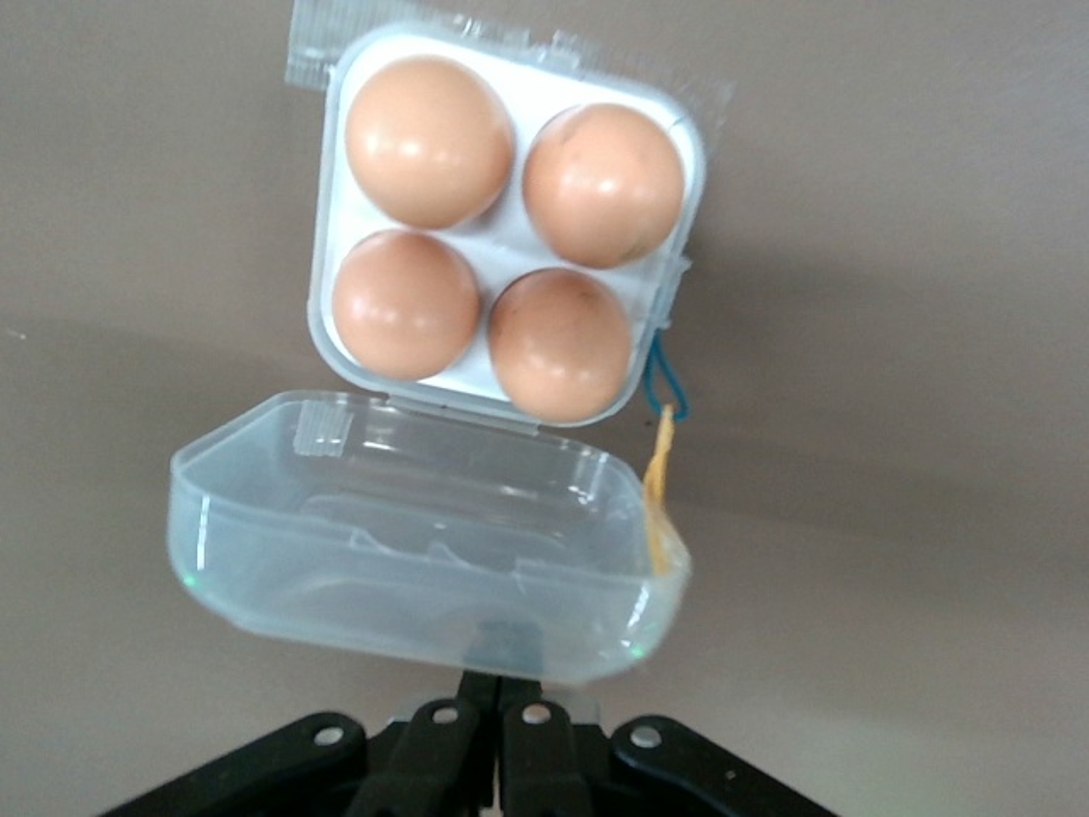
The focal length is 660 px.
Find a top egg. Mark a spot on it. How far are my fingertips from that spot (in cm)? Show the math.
Where the fingertips would meet: at (508, 665), depth ~ 16.4 cm
Top egg: at (429, 135), depth ~ 16.2 cm
Forward = object depth - fingertip depth = 16.2 - 16.4 = -0.2 cm
Right of the fingertips ~ -1.9 cm
Down from the fingertips ~ -13.1 cm
Distance = sqrt(forward**2 + right**2 + down**2) = sqrt((-0.2)**2 + (-1.9)**2 + (-13.1)**2) = 13.2 cm
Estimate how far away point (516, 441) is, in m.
0.230
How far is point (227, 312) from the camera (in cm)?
22.7
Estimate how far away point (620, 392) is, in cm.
21.7
